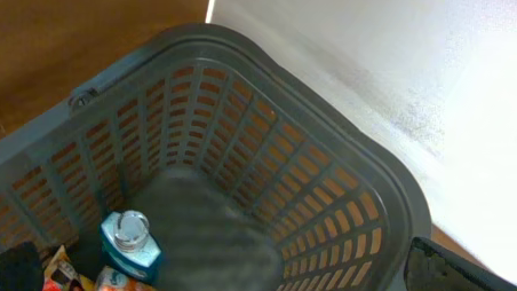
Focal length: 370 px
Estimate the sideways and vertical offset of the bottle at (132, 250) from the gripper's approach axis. Shift 88 mm to the left and 184 mm down.
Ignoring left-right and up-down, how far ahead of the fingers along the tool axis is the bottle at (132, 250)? Around 192 mm forward.
